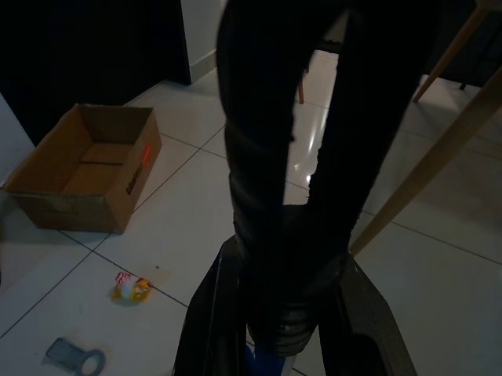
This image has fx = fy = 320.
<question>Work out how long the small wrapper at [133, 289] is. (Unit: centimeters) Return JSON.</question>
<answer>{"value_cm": 8.7}</answer>
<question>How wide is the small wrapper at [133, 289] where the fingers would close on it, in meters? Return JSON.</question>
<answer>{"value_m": 0.061}</answer>
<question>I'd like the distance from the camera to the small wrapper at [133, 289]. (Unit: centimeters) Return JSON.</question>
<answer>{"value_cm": 83.0}</answer>
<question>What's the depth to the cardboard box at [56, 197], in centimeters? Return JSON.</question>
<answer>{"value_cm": 88.5}</answer>
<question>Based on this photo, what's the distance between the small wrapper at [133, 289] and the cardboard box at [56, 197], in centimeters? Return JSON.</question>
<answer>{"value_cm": 34.1}</answer>
